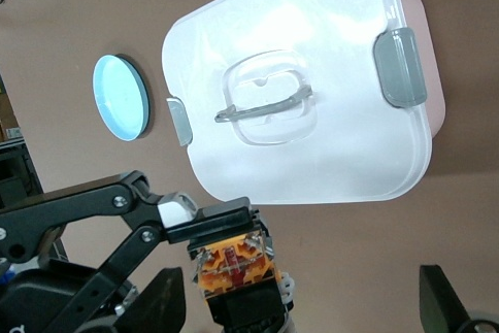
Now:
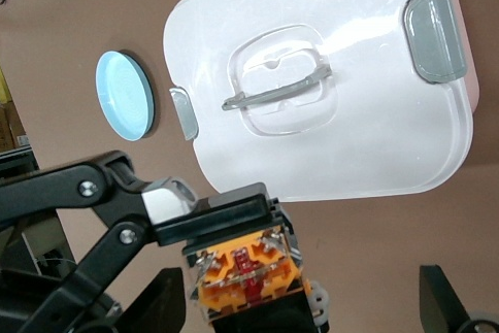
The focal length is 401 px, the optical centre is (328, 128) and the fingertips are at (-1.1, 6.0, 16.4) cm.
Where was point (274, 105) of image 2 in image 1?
[262, 118]
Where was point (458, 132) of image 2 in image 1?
[418, 149]
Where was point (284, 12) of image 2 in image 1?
[272, 38]
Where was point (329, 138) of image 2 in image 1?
[310, 150]
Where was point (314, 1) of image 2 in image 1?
[299, 30]
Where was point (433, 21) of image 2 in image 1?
[398, 55]
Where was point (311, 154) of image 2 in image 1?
[294, 162]
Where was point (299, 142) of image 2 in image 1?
[283, 152]
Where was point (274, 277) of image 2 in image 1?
[253, 268]
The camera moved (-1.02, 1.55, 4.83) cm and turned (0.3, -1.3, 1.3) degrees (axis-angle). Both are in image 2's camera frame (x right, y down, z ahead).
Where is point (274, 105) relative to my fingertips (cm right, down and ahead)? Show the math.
In image 1: (262, 118)
Lens distortion: small
Without the rotation = (262, 118) rotated by (-0.3, 1.3, -1.3) degrees = (271, 122)
Disparity in y = 122 - 105 = 17 px
Pixels from centre = 122 - 128 = -6 px
Depth = (focal length * move down - pixels from centre * move ahead) / disparity = (401 * 1.55 - (-6) * 4.83) / 17 = (621.55 - (-28.98)) / 17 = 650.53 / 17 = 38.3 cm
Right of the camera = (x - centre x) * depth / focal length = (274 - 328) * 38.3 / 401 = -5.2 cm
Down from the camera = (y - centre y) * depth / focal length = (105 - 128) * 38.3 / 401 = -2.2 cm
Offset = (right, down, depth) - fingertips = (-5.2, -2.2, 38.3) - (-1.1, 6.0, 16.4) = (-4.1, -8.2, 21.9) cm
Between the fingers? no
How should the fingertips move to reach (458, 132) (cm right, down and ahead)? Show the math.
In image 1: (418, 149)
Lens distortion: small
Without the rotation = (418, 149) rotated by (-0.3, 1.3, -1.3) degrees = (428, 149)
Disparity in x = 428 - 458 = -30 px
Pixels from centre = 428 - 328 = 100 px
Depth = (focal length * move right - pixels from centre * move ahead) / disparity = (401 * (-1.02) - 100 * 4.83) / (-30) = (-409.02 - 483) / (-30) = -892.02 / (-30) = 29.7 cm
Right of the camera = (x - centre x) * depth / focal length = (458 - 328) * 29.7 / 401 = 9.6 cm
Down from the camera = (y - centre y) * depth / focal length = (132 - 128) * 29.7 / 401 = 0.3 cm
Offset = (right, down, depth) - fingertips = (9.6, 0.3, 29.7) - (-1.1, 6.0, 16.4) = (10.7, -5.7, 13.3) cm
Between the fingers? no
